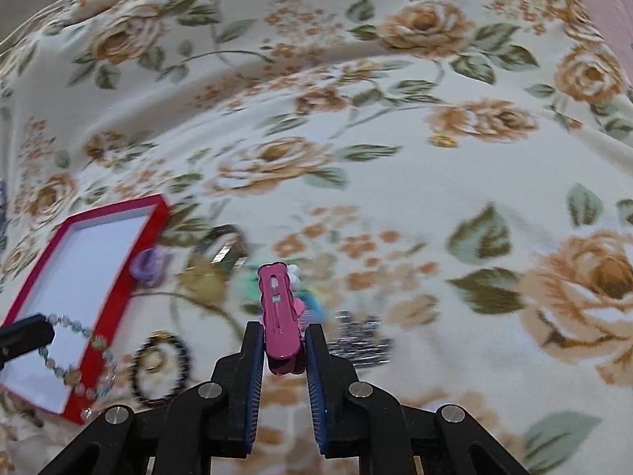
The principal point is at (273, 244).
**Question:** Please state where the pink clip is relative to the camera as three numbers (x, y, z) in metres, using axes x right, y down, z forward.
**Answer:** [0.000, 0.029, 0.122]

